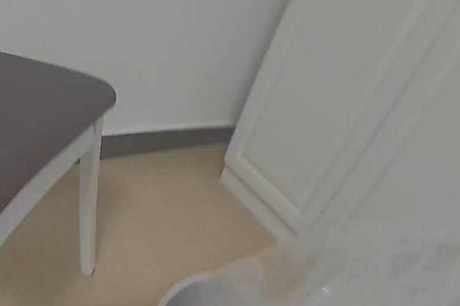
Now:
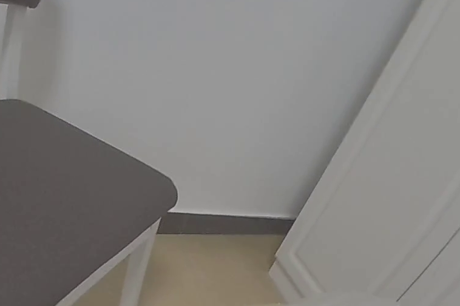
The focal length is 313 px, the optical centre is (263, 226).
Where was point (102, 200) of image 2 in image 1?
[44, 105]
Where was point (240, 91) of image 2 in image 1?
[165, 0]
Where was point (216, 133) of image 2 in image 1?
[146, 46]
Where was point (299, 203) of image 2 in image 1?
[237, 109]
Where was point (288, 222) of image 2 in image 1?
[230, 128]
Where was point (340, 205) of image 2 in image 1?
[279, 100]
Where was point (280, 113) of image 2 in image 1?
[209, 18]
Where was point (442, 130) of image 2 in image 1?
[369, 14]
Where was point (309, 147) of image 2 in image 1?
[242, 50]
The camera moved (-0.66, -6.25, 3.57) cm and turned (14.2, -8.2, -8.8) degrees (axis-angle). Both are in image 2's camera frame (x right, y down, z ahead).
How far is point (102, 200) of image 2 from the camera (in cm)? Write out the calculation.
In image 1: (44, 105)
Lens distortion: too large to triangulate
Estimated depth ≈ 33.2 cm
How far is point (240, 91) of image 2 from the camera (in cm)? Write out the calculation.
In image 1: (165, 0)
Lens distortion: too large to triangulate
Estimated depth ≈ 81.5 cm
